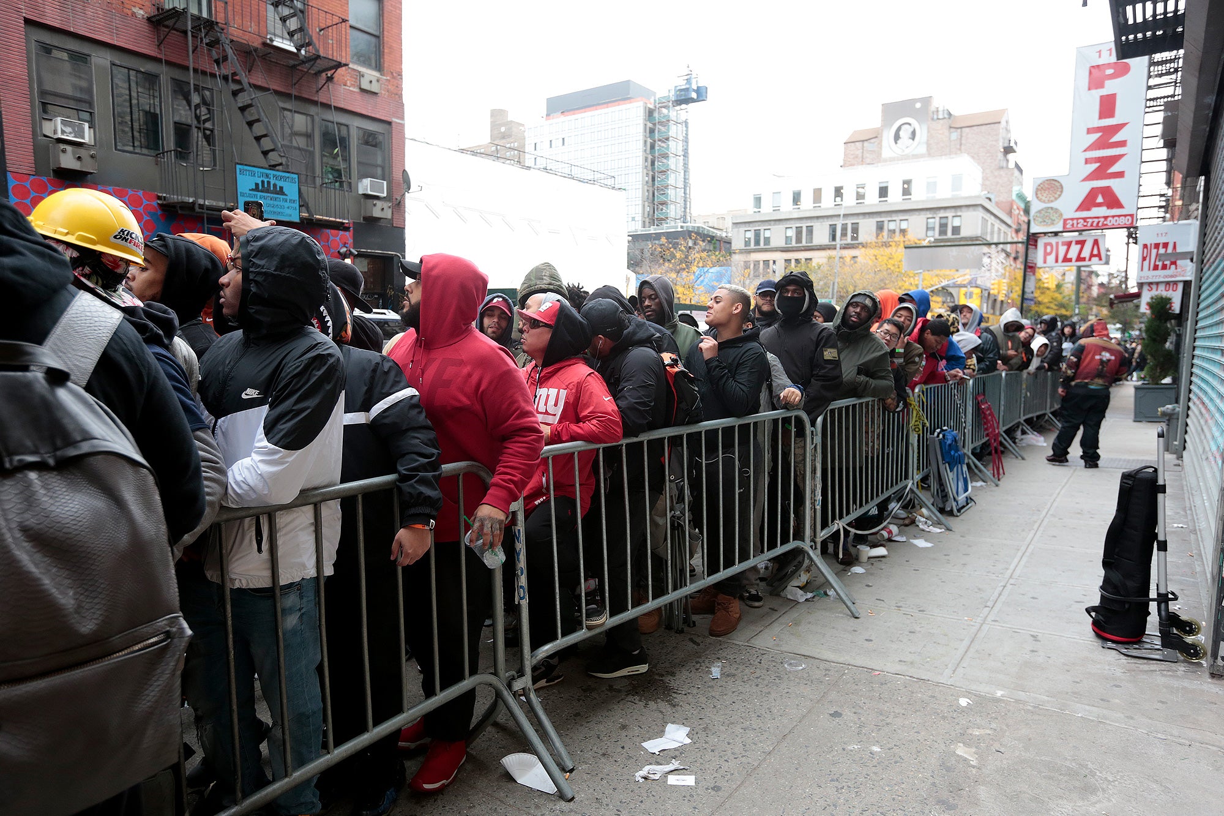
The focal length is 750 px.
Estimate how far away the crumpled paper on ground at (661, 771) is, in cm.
326.2
